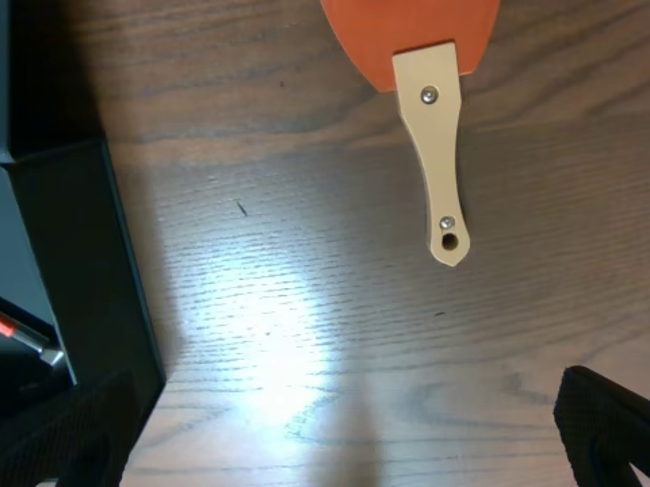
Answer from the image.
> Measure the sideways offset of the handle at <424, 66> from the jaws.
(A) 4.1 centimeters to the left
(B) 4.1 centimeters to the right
B
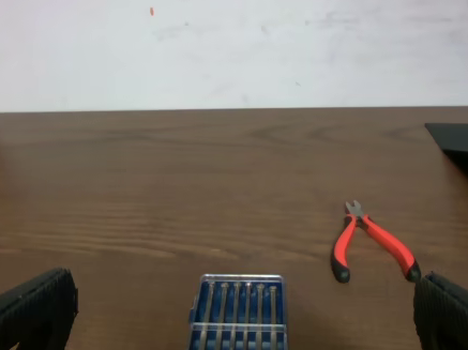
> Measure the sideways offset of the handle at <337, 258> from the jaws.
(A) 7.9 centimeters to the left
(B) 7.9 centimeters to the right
B
